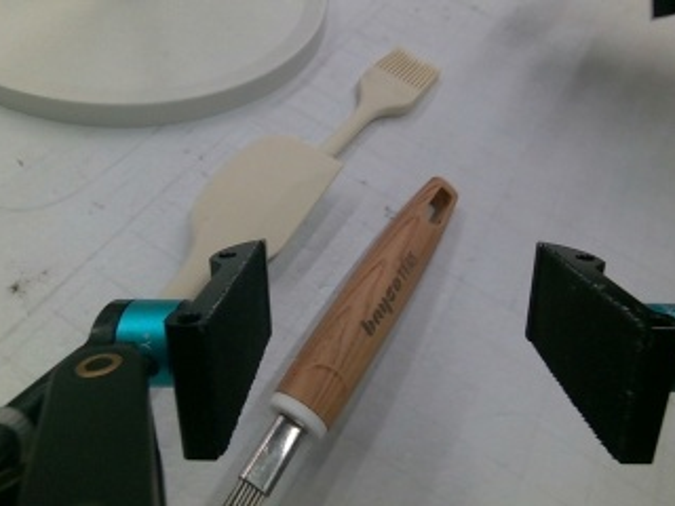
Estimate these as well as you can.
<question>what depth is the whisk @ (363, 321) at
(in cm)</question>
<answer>15.2</answer>
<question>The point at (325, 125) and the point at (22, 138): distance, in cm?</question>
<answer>13.3</answer>
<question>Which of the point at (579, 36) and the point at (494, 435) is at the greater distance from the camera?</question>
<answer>point at (579, 36)</answer>
